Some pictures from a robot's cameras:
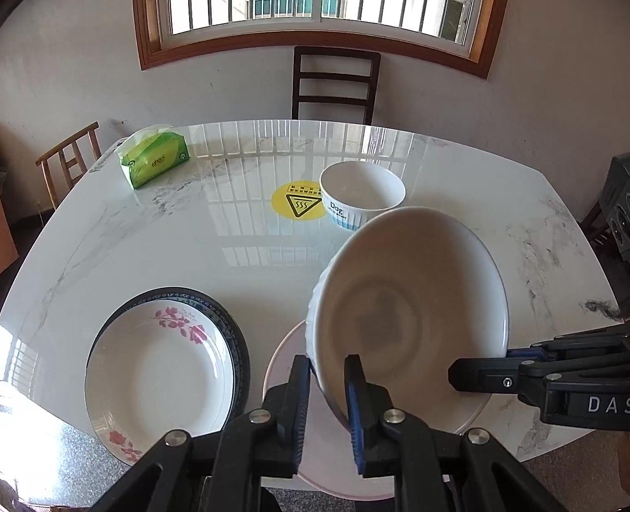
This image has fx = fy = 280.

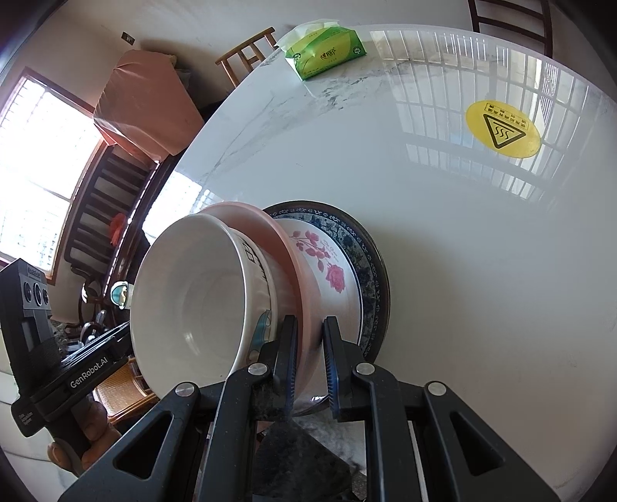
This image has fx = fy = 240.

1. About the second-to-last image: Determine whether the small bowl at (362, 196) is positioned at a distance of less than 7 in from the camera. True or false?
false
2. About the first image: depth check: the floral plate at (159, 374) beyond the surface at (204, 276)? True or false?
false
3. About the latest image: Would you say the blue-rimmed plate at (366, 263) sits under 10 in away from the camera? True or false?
true
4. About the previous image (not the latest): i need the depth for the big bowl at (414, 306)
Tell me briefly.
Roughly 6.1 in from the viewpoint.
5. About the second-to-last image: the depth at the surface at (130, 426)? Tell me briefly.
The depth is 7.1 in.
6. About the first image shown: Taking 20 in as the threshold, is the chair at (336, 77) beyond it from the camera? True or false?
true
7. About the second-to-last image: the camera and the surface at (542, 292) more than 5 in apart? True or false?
true
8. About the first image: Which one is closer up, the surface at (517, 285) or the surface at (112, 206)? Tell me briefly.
Pretty sure it's the surface at (517, 285).
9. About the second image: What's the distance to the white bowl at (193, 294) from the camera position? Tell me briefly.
Approximately 6.4 in.
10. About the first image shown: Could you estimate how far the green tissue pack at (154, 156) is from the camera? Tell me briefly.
Depth: 16.9 in.
